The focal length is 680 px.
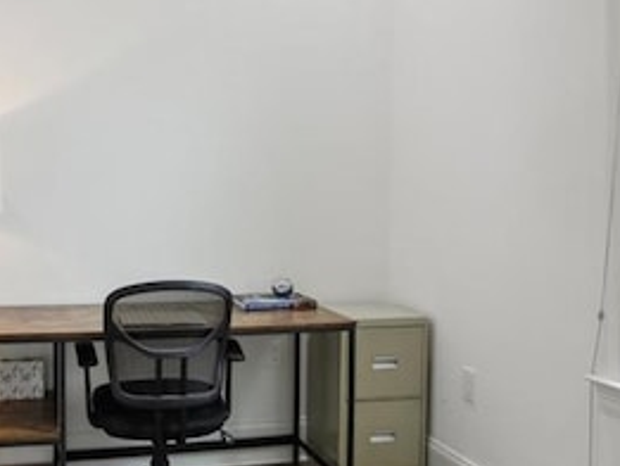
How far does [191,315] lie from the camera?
2386 millimetres

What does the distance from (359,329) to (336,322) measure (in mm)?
180

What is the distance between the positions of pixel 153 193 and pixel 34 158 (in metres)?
0.55

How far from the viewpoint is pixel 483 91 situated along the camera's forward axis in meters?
2.83

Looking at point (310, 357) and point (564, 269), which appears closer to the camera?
point (564, 269)

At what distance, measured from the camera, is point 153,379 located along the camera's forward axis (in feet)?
7.91

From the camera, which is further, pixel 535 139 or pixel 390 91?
pixel 390 91

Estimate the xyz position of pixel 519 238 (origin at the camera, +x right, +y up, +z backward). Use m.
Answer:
(0.73, -0.02, -2.68)

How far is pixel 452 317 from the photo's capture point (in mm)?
3047

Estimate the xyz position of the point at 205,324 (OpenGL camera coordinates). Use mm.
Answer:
(-381, -321, -2404)

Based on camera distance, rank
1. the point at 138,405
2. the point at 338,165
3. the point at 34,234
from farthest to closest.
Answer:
the point at 338,165, the point at 34,234, the point at 138,405

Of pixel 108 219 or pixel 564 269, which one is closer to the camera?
pixel 564 269

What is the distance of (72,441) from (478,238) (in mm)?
1921

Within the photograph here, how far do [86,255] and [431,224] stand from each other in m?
1.53

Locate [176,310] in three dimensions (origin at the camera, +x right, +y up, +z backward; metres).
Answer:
(-0.48, -0.27, -2.37)

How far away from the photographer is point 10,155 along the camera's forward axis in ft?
9.11

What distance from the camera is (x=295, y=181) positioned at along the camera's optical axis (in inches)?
129

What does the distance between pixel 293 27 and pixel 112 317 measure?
1695 millimetres

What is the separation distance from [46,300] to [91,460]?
0.71 m

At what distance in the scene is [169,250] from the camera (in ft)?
10.1

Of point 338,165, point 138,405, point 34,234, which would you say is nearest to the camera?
point 138,405

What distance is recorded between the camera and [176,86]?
9.95 feet

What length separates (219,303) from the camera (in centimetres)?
241
